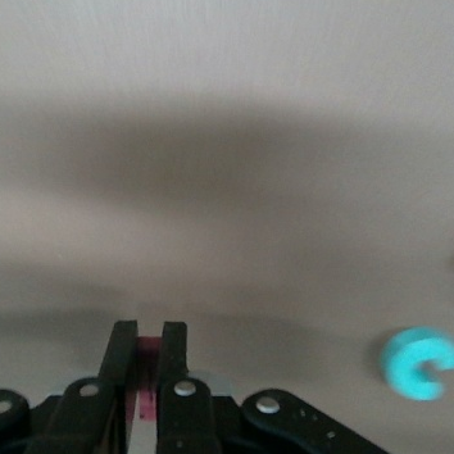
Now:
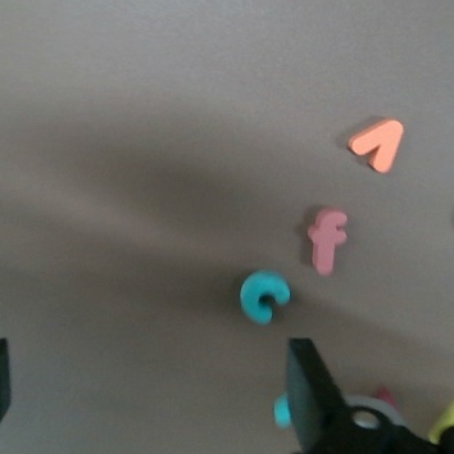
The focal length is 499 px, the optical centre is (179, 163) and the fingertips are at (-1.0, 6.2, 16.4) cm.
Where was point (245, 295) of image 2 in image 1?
[395, 366]
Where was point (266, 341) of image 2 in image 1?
[444, 422]
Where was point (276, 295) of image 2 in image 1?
[442, 359]
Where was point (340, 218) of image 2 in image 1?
out of view
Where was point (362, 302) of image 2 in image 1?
out of view
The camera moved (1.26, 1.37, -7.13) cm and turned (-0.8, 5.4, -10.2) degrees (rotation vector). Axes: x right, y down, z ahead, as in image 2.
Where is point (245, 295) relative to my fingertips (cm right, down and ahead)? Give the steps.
Same point in image 1: (395, 366)
Lens distortion: small
Corrected for the turn = (395, 366) rotated by (0.8, -5.4, 10.2) degrees = (304, 381)
Parallax in y = 381 - 295 = 86 px
Pixels from centre = 381 - 163 = 218 px
Depth = (focal length * move down - pixels from centre * move ahead) / parallax = (499 * 1.37 - 218 * (-7.13)) / 86 = (683.63 - (-1554.34)) / 86 = 2237.97 / 86 = 26.0 cm
Right of the camera = (x - centre x) * depth / focal length = (245 - 179) * 26.0 / 499 = 3.4 cm
Down from the camera = (y - centre y) * depth / focal length = (295 - 163) * 26.0 / 499 = 6.9 cm
Offset = (right, down, depth) - fingertips = (3.4, 6.9, 26.0) - (-1.0, 6.2, 16.4) = (4.4, 0.7, 9.6) cm
Between the fingers? no
